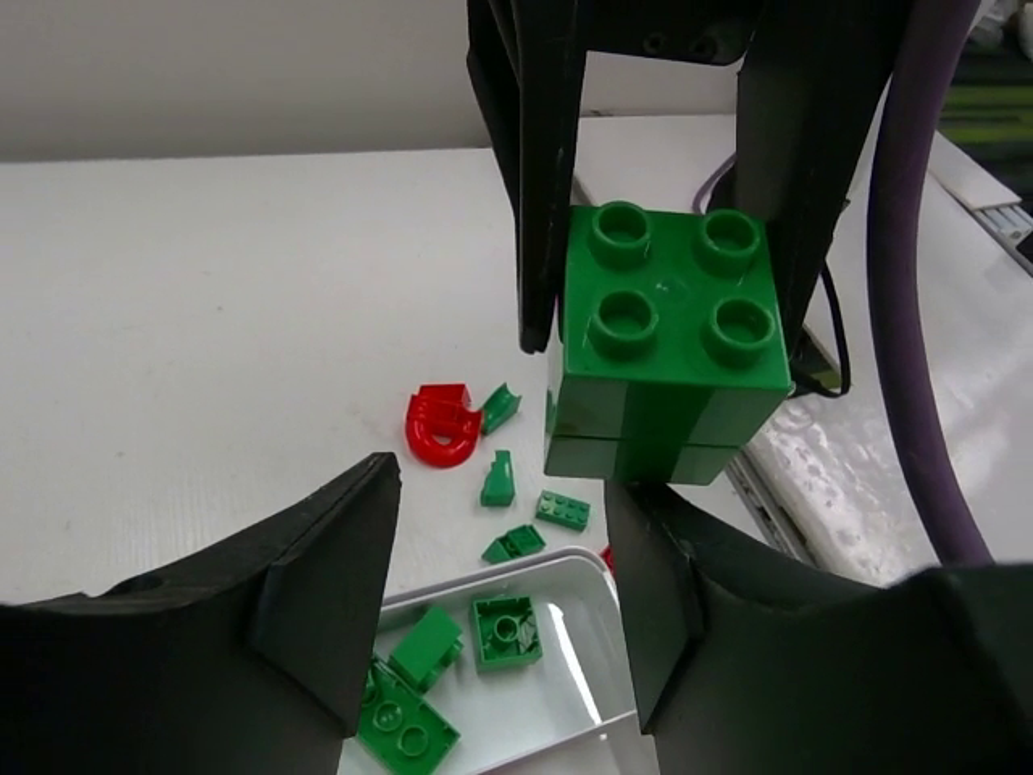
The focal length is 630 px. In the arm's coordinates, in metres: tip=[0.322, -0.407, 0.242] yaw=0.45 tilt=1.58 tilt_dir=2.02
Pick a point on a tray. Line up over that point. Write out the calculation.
Tray: pixel (557, 714)
Where the gripper would land: (496, 465)
Error right in the picture ≈ 0.066 m
Error up in the picture ≈ -0.004 m
Picture right, in the arm's axes = (cos(yaw), sin(yaw)) = (cos(0.45), sin(0.45)) = (0.900, 0.435)
Picture up, in the arm's axes = (-sin(yaw), cos(yaw)) = (-0.435, 0.900)
Move = error right · picture right + error up · picture up = 0.066 · (0.900, 0.435) + (-0.004) · (-0.435, 0.900) = (0.061, 0.025) m
New position = tip + move = (0.322, -0.407) + (0.061, 0.025) = (0.383, -0.382) m
Length of the move = √(0.061² + 0.025²) = 0.066 m
Already lined up (within 0.02 m)? 0.066 ≥ 0.02, so no
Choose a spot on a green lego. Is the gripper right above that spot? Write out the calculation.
Green lego: pixel (431, 645)
Where the gripper would land: (496, 465)
Error right in the picture ≈ -0.003 m
Error up in the picture ≈ 0.016 m (measured in the arm's xy plane; from this camera angle, the point appears below the landing spot)
Picture right, in the arm's axes = (cos(yaw), sin(yaw)) = (cos(0.45), sin(0.45)) = (0.900, 0.435)
Picture up, in the arm's axes = (-sin(yaw), cos(yaw)) = (-0.435, 0.900)
Move = error right · picture right + error up · picture up = -0.003 · (0.900, 0.435) + 0.016 · (-0.435, 0.900) = (-0.010, 0.013) m
New position = tip + move = (0.322, -0.407) + (-0.010, 0.013) = (0.312, -0.394) m
Length of the move = √((-0.010)² + 0.013²) = 0.016 m
Lined up (within 0.02 m)? 0.016 < 0.02, so yes
